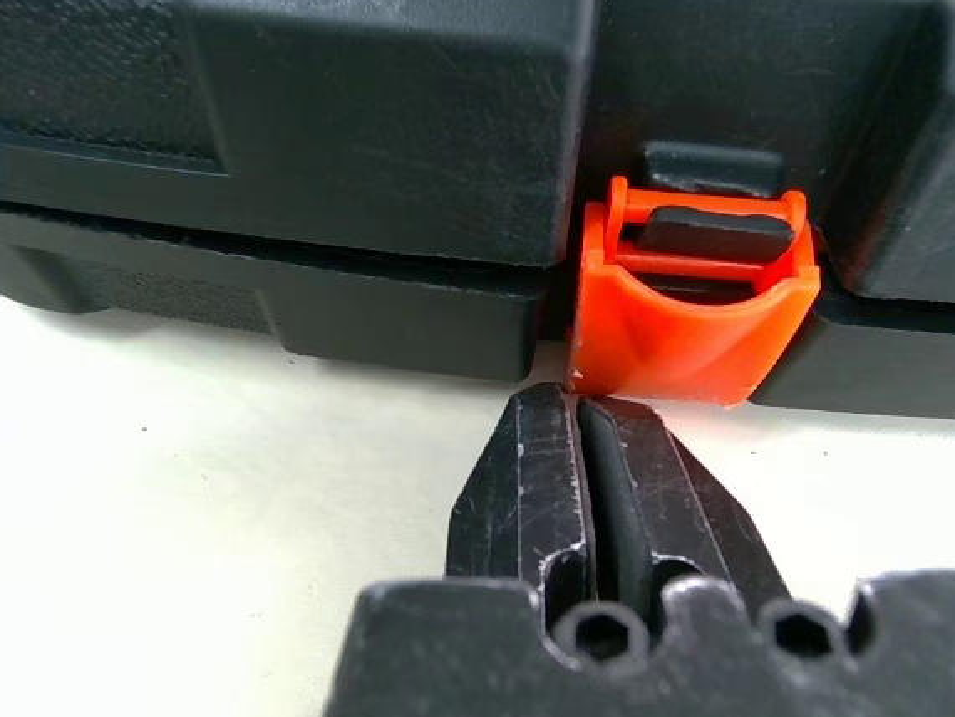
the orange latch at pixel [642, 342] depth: 8 centimetres
